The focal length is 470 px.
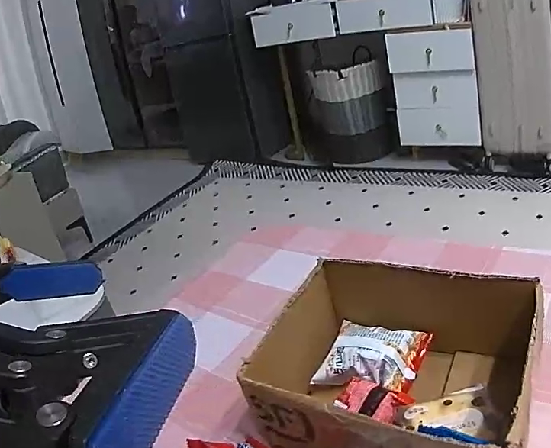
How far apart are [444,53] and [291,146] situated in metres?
1.020

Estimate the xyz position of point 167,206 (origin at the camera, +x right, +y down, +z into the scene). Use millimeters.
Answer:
(-524, -78, 2222)

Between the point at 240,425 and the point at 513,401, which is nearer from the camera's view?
the point at 513,401

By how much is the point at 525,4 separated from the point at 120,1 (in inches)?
87.87

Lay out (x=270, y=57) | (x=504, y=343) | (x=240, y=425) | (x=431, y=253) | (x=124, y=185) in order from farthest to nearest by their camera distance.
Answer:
(x=124, y=185) → (x=270, y=57) → (x=431, y=253) → (x=240, y=425) → (x=504, y=343)

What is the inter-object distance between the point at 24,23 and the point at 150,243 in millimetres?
2392

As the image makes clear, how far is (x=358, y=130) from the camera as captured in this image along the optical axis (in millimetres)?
2021

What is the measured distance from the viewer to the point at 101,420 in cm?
7.6

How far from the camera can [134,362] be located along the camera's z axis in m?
0.092

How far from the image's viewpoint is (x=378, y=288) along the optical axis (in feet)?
1.330

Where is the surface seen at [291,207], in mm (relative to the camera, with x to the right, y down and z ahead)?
(66, -64, 1874)

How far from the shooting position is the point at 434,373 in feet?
1.260

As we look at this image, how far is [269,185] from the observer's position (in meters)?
2.128

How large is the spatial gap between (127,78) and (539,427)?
292.4cm

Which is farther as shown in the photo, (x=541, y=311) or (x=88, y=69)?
(x=88, y=69)

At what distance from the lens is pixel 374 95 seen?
1.964m

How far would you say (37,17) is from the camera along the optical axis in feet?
9.551

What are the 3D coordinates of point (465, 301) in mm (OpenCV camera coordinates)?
(154, 67, 362)

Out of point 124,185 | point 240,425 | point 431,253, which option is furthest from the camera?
point 124,185

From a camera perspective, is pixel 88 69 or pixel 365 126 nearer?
pixel 365 126

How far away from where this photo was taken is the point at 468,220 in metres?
1.448

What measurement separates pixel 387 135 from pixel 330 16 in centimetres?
60.3

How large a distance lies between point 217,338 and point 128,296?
1.165m
